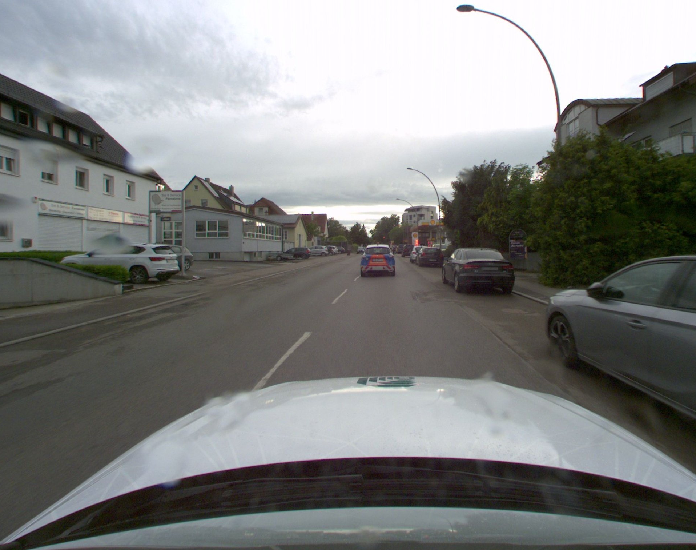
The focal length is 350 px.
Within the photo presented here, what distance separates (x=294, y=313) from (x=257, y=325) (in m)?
1.28

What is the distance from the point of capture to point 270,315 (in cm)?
834

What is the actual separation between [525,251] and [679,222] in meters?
9.10

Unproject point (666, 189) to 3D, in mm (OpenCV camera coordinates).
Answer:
(10113, -2658, 10048)

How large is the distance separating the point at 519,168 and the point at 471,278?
1069 centimetres

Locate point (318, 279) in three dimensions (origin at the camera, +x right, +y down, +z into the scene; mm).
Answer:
(-1278, 174, 16647)

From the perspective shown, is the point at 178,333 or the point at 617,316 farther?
the point at 178,333

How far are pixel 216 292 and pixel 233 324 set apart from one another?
6.67 metres

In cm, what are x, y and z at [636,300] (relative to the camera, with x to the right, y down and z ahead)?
(265, 24, 303)

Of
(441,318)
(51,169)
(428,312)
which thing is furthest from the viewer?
(51,169)

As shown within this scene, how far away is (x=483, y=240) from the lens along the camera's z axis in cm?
2107

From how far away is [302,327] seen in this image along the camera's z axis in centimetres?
683

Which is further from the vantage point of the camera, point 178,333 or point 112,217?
point 112,217

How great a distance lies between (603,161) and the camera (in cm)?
1004

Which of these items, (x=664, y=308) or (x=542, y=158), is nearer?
(x=664, y=308)

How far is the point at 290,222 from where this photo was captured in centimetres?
5386

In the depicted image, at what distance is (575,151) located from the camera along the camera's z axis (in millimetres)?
10309

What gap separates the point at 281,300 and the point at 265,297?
103cm

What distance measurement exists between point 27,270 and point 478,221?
67.2 ft

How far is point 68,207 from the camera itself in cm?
2230

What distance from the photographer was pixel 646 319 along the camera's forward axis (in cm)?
287

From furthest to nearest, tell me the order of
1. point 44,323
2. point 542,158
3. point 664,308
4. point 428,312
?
point 542,158 > point 44,323 > point 428,312 > point 664,308

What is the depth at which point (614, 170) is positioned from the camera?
31.4 ft
